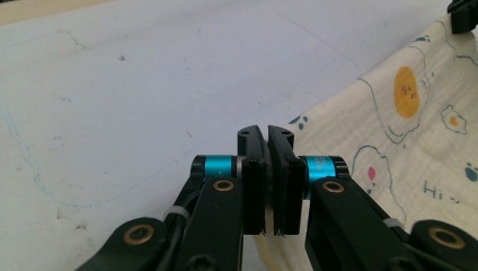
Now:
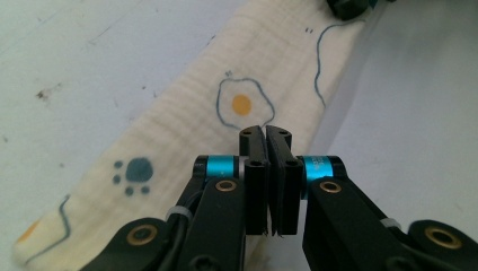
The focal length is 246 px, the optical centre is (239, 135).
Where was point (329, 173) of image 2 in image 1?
on the gripper
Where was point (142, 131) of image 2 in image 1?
hidden
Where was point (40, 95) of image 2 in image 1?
hidden
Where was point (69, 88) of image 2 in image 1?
hidden
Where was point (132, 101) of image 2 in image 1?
hidden
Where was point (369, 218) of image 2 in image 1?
on the gripper
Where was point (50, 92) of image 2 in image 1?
hidden
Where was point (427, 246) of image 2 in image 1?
on the gripper
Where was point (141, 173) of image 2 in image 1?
hidden
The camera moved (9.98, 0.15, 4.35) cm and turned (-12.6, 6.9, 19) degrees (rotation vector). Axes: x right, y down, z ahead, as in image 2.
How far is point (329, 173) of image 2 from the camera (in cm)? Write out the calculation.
Match in image 1: it moves with the camera, so can't triangulate
Depth ≈ 7.8 cm
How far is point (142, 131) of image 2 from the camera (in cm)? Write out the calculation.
Match in image 1: hidden, so can't triangulate
Depth ≈ 10.4 cm
